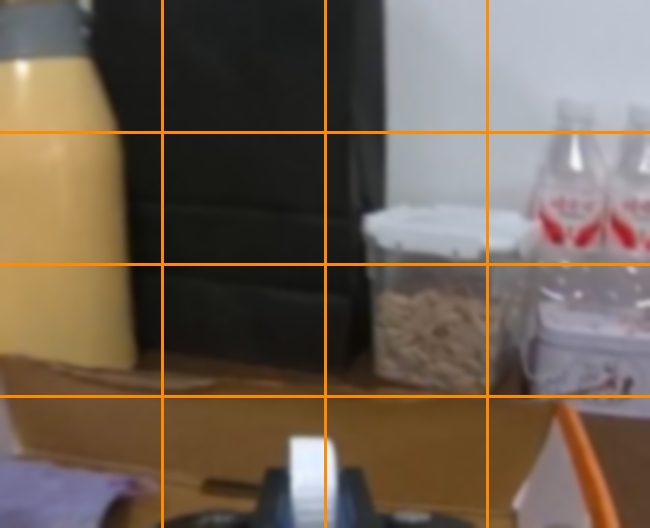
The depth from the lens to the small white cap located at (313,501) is 11.5 cm.
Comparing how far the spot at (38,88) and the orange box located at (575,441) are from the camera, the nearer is the orange box located at (575,441).
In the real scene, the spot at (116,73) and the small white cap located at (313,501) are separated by 53.4 cm, point to point.
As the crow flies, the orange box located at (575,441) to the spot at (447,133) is 36.9 cm.
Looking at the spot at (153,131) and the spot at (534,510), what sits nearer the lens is the spot at (534,510).
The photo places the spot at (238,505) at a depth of 35.6 cm.
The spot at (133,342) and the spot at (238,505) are 23.1 cm apart.
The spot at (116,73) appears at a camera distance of 57.1 cm.
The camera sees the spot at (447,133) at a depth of 60.4 cm.
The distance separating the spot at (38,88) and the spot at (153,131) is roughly 13.4 cm.
